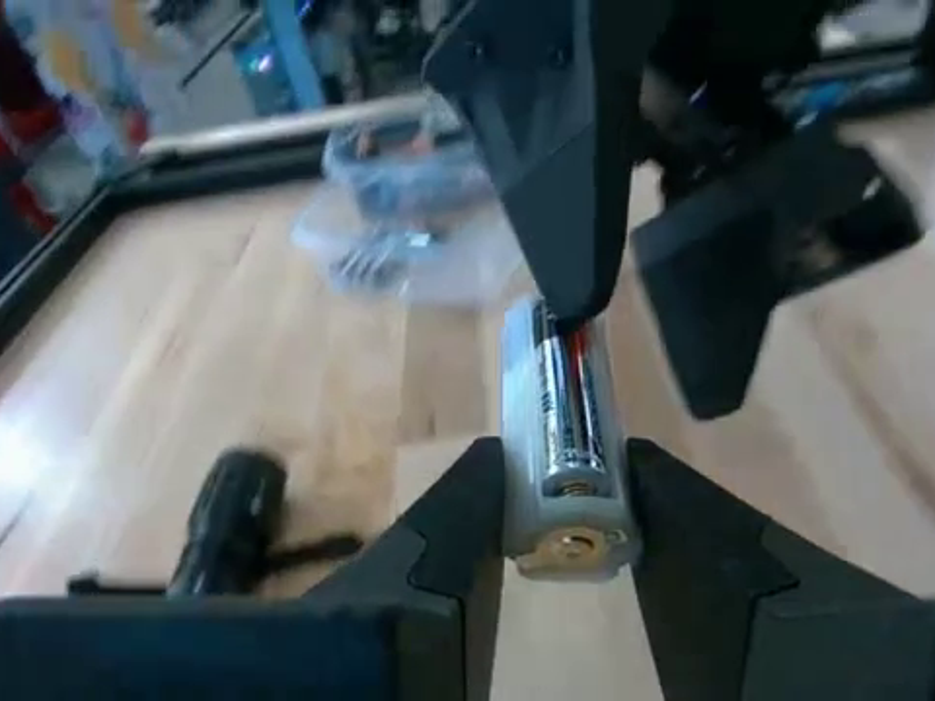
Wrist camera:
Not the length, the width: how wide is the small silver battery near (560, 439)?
~19 millimetres.

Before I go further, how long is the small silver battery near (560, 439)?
~39 millimetres.

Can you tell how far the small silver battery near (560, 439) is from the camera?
~92 millimetres.

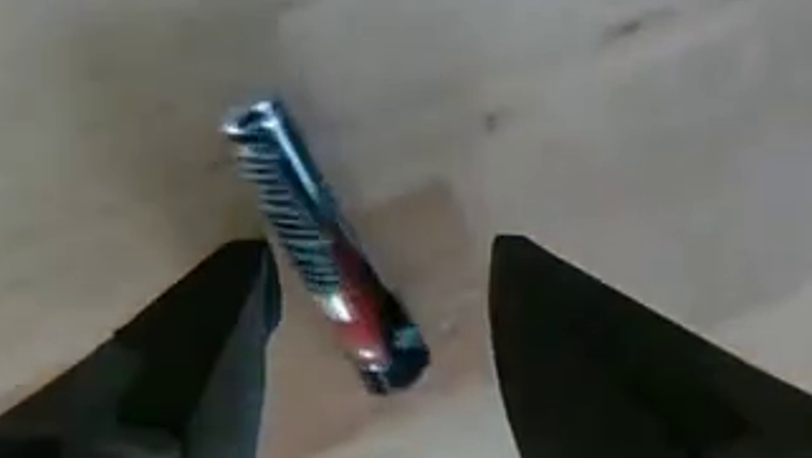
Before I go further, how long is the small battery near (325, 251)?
~44 millimetres.

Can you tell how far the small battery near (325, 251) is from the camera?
~106 millimetres.

